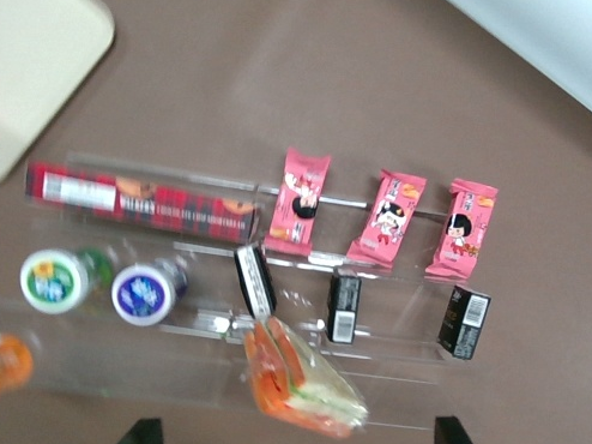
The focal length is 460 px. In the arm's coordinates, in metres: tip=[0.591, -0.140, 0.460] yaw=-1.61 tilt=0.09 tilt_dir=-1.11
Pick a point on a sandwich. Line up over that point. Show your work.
Sandwich: pixel (300, 381)
Where the gripper would land: (300, 273)
Gap right in the image ≈ -0.003 m
Gap up in the image ≈ -0.063 m
Image right, in the arm's axes = (cos(yaw), sin(yaw)) = (cos(-1.61), sin(-1.61)) = (-0.039, -0.999)
Image up, in the arm's axes = (-sin(yaw), cos(yaw)) = (0.999, -0.039)
Move = gap right × image right + gap up × image up = -0.003 × (-0.039, -0.999) + (-0.063) × (0.999, -0.039) = (-0.063, 0.005) m
Goal = tip + move = (0.591, -0.140) + (-0.063, 0.005) = (0.528, -0.135) m
Distance to move = √((-0.063)² + 0.005²) = 0.063 m
Lined up before the move (within 0.02 m)? 0.063 ≥ 0.02, so no
